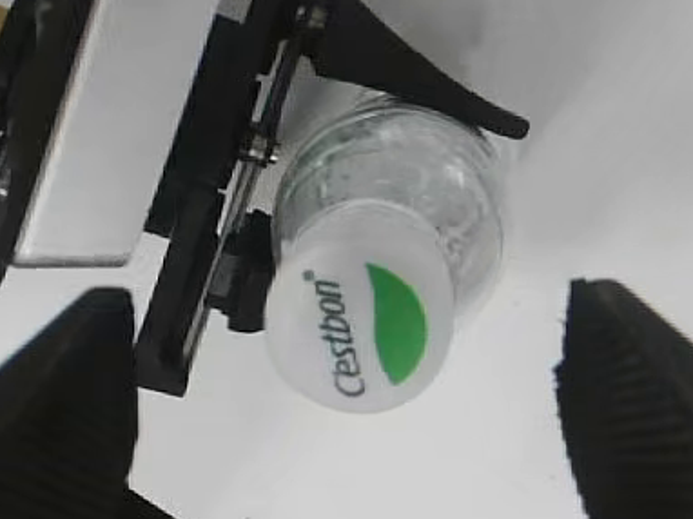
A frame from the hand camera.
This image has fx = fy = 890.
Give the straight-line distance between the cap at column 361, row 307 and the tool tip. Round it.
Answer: 3 centimetres
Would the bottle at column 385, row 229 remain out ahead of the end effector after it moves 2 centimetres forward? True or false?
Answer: true
